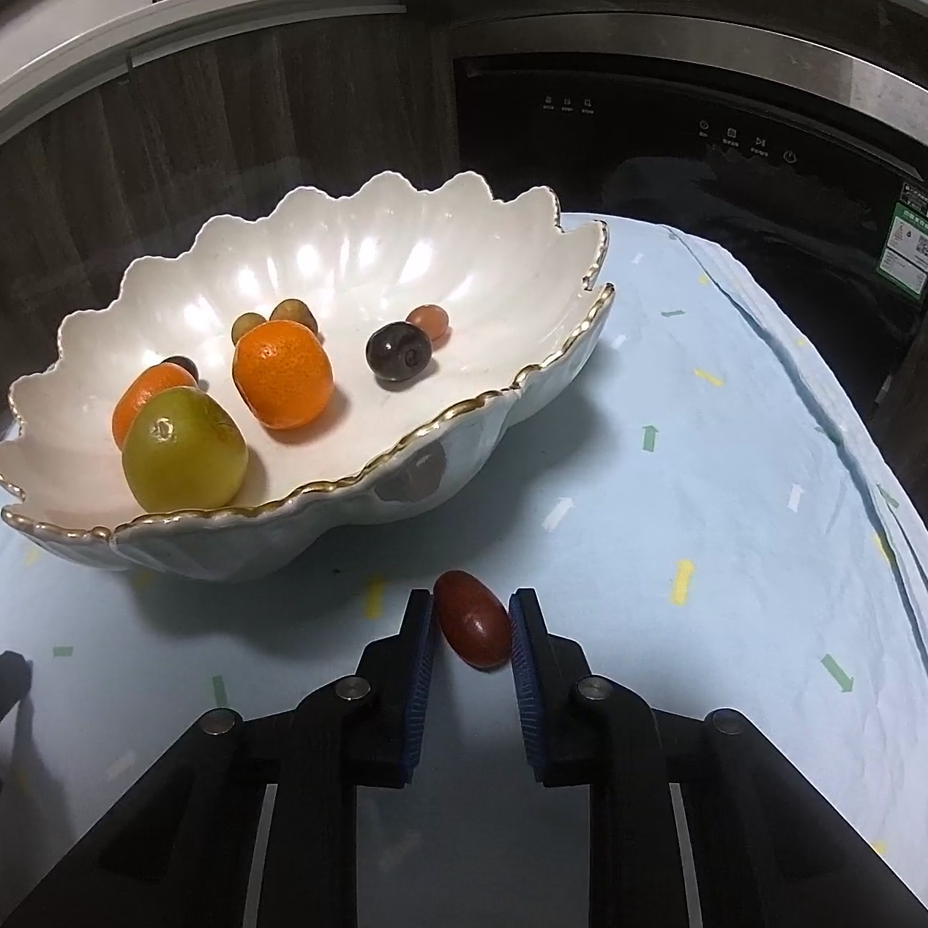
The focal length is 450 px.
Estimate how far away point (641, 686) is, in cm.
10.9
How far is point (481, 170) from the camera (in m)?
0.512
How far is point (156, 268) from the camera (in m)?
0.215
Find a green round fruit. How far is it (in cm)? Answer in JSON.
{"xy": [186, 457], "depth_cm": 12.4}
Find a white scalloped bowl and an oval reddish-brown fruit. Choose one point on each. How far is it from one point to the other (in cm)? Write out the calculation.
White scalloped bowl: pixel (511, 279), depth ≈ 20.2 cm
Oval reddish-brown fruit: pixel (474, 622), depth ≈ 11.4 cm
Offset in the image plane ≈ 13.6 cm
Depth offset = 20.2 − 11.4 = 8.8 cm
Distance = √(offset in the image plane² + depth offset²) = √(13.6² + 8.8²) = 16.2 cm
